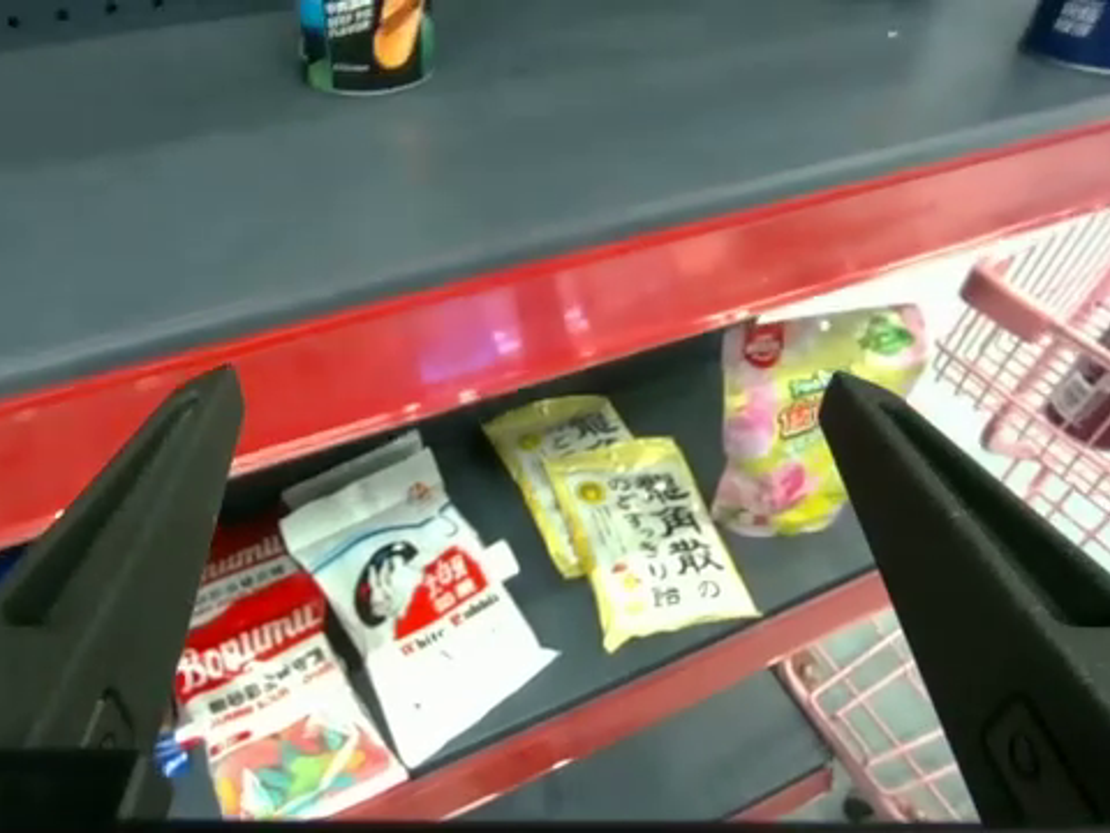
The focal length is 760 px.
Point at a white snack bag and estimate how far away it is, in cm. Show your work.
Position in the image: (385, 544)
Opposite edges: (354, 483), (483, 714)
Apparent size = sqrt((483 - 354)**2 + (714 - 483)**2) = 265 px
Physical size ~ 20.9 cm
Distance = focal length * physical size / apparent size = 760 * 20.9 / 265 = 59.9 cm
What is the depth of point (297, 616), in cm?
57.0
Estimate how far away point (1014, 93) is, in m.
0.336
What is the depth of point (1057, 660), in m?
0.077
